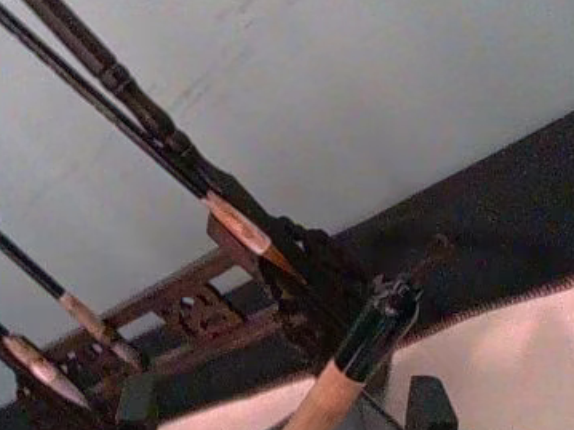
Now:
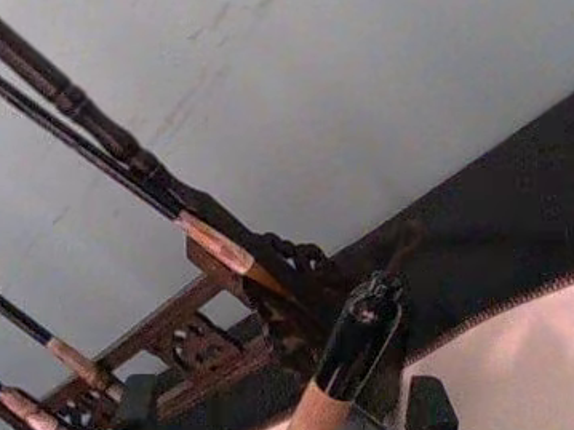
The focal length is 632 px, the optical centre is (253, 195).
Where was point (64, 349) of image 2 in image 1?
[76, 304]
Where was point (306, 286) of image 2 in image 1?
[313, 269]
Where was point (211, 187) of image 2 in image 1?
[221, 161]
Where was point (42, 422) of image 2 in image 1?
[43, 369]
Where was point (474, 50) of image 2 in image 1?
[489, 59]
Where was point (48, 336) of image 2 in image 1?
[61, 291]
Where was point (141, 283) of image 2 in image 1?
[141, 244]
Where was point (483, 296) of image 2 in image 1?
[474, 293]
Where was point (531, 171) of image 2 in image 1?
[529, 181]
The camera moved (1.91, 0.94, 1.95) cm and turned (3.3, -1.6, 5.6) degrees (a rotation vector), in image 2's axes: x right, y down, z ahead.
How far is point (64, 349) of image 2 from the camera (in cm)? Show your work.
In image 1: (76, 304)
Lens distortion: small
Corrected for the turn = (76, 304) rotated by (-3.3, 1.6, -5.6) degrees = (106, 357)
Disparity in x = 106 - 64 = 42 px
Pixels from centre = 106 - 253 = -147 px
Depth = (focal length * move right - pixels from centre * move ahead) / disparity = (632 * 1.91 - (-147) * 1.95) / 42 = (1207.12 - (-286.65)) / 42 = 1493.77 / 42 = 35.6 cm
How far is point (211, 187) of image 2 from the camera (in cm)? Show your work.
In image 1: (221, 161)
Lens distortion: small
Corrected for the turn = (221, 161) rotated by (-3.3, 1.6, -5.6) degrees = (237, 200)
Disparity in x = 237 - 211 = 26 px
Pixels from centre = 237 - 253 = -16 px
Depth = (focal length * move right - pixels from centre * move ahead) / disparity = (632 * 1.91 - (-16) * 1.95) / 26 = (1207.12 - (-31.2)) / 26 = 1238.32 / 26 = 47.6 cm
